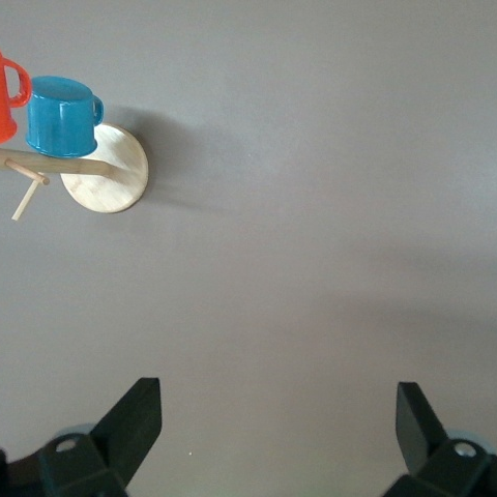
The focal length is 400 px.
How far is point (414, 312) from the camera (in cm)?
62.2
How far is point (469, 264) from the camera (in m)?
0.61
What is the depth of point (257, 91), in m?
0.57
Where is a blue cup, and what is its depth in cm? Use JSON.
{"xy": [65, 113], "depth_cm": 43.8}
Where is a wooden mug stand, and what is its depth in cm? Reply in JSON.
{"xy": [107, 181], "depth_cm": 59.0}
